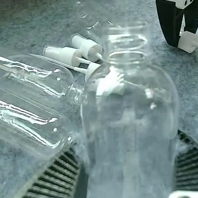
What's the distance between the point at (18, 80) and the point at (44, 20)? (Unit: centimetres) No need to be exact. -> 12 centimeters.
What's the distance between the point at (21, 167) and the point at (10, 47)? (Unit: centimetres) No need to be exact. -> 17 centimeters.
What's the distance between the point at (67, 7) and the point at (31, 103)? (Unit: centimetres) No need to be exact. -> 18 centimeters.
